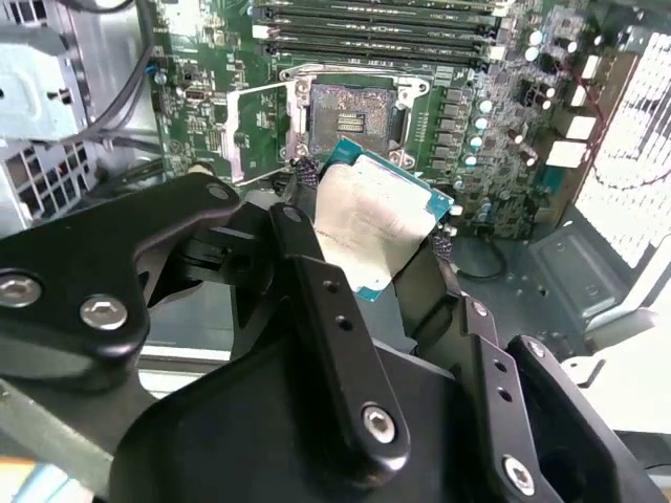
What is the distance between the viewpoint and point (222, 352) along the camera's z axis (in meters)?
0.226

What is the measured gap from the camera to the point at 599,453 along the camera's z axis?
8.3 cm

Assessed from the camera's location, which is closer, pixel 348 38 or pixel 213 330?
pixel 213 330

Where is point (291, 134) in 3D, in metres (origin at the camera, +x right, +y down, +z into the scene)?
(-0.030, -0.082, 0.298)

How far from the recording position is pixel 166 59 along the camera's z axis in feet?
0.918

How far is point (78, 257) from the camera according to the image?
0.068 metres

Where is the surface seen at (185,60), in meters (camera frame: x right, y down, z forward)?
(-0.101, -0.128, 0.280)

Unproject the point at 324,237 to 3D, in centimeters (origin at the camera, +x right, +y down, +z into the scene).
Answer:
(-0.3, -0.4, 14.7)

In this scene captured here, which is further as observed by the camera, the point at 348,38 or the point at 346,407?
the point at 348,38

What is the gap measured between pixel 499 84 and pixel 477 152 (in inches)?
1.96

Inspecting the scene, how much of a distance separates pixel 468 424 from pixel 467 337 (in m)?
0.029

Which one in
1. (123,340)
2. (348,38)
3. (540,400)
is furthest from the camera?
(348,38)

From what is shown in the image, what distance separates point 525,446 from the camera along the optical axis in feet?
0.242

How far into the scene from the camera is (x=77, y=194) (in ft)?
1.045

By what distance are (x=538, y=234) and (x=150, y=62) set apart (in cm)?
31.6

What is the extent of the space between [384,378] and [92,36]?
325 mm

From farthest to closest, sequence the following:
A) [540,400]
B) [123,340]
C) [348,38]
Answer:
[348,38] > [540,400] > [123,340]

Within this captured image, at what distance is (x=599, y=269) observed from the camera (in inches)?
9.90

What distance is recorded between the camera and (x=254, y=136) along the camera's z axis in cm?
31.0

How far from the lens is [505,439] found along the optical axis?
0.238ft

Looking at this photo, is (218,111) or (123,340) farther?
(218,111)

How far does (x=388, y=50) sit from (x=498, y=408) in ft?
0.822

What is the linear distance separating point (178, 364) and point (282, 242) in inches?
6.46
